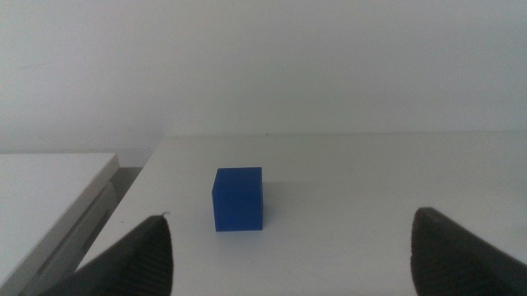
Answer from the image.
the blue cube at (239, 182) offset from the jaw tips along pointing direction ... 27.5 cm
the blue cube at (239, 182) left or right of hand ... Left
